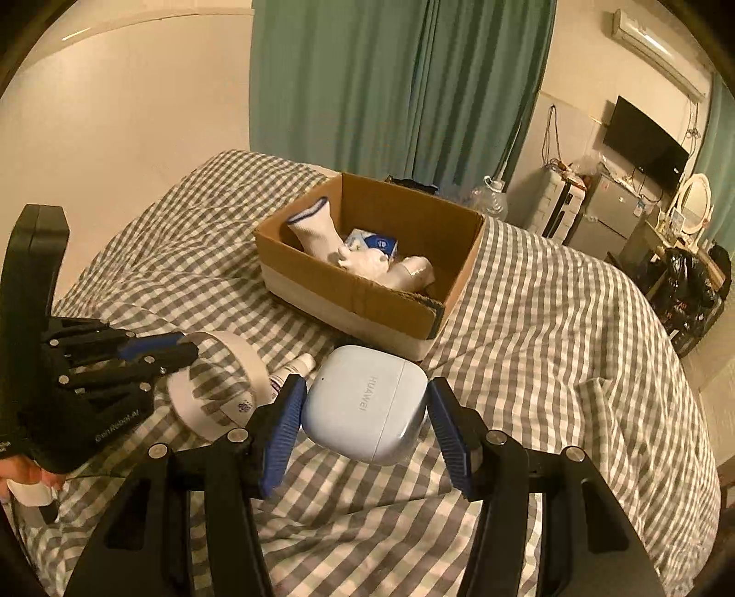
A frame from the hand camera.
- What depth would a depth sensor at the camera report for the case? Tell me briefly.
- The depth is 10.2 centimeters.
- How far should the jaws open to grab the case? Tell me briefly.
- roughly 4.6 centimeters
